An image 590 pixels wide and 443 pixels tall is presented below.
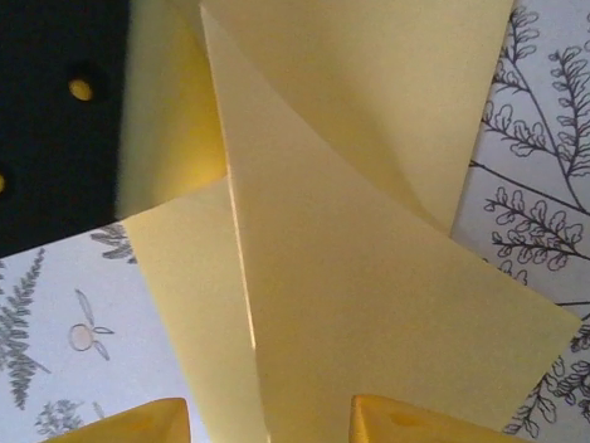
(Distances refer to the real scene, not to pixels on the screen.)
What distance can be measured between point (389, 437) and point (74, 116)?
0.208ft

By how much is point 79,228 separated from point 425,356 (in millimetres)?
76

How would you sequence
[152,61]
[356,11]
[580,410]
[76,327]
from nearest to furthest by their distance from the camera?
1. [152,61]
2. [580,410]
3. [356,11]
4. [76,327]

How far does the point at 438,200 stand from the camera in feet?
0.356

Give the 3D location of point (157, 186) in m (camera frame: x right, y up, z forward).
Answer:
(-0.020, 0.005, 0.071)

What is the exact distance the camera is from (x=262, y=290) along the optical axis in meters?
0.108

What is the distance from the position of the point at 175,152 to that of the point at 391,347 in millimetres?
63

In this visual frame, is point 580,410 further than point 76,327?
No

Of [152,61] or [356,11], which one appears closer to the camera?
[152,61]

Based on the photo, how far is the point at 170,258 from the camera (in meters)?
0.130

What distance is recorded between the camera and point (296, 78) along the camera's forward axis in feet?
0.397

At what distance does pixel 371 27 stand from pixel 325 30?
1.1cm

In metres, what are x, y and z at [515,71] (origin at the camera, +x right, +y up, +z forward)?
(0.046, 0.031, 0.106)

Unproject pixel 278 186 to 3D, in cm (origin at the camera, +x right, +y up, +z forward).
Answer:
(-0.4, 0.7, 10.8)

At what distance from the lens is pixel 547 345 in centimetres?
9.9

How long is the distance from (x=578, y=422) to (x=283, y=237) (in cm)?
6.8

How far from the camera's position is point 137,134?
6.8 cm

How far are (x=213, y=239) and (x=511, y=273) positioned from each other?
7.0cm

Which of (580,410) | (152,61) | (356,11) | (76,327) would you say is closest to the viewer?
(152,61)

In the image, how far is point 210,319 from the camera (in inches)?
4.91

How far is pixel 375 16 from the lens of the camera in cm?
11.7

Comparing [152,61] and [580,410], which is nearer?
[152,61]

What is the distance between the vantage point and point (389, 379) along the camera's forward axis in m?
0.107
